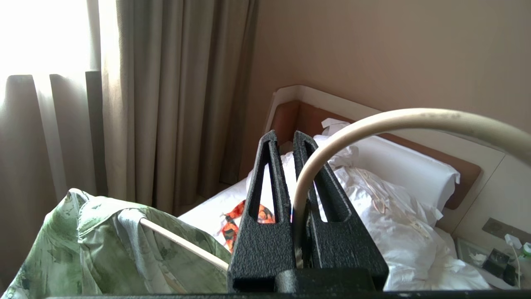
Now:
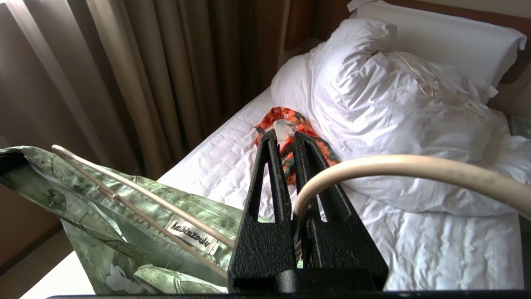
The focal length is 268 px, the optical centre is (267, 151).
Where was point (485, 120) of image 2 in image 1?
[429, 241]
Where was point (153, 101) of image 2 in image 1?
[134, 174]
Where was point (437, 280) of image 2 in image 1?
out of view
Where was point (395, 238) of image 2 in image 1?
out of view
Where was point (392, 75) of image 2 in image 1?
[350, 189]
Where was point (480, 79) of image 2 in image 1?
[427, 202]
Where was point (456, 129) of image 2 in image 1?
[403, 246]
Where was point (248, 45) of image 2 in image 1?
[234, 137]
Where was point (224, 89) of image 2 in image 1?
[205, 173]
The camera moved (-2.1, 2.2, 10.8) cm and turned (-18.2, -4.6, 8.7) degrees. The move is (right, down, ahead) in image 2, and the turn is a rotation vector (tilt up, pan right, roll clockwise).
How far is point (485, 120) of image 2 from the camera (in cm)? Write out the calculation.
In image 1: (429, 241)
Lens distortion: small
Without the rotation = (429, 241) rotated by (18.2, 4.6, -8.7) degrees = (458, 128)
Parallax in x = 458 - 485 = -27 px
Pixels from centre = 458 - 267 = 191 px
Depth = (focal length × move right - pixels from centre × move ahead) / parallax = (268 × (-2.1) - 191 × 10.8) / (-27) = (-562.8 - 2062.8) / (-27) = -2625.6 / (-27) = 97.2 cm
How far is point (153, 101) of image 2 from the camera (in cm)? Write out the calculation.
In image 1: (134, 174)
Lens distortion: small
Without the rotation = (134, 174) rotated by (18.2, 4.6, -8.7) degrees = (157, 107)
Parallax in y = 107 - 101 = 6 px, too small to triangulate
Depth ≈ 162.9 cm
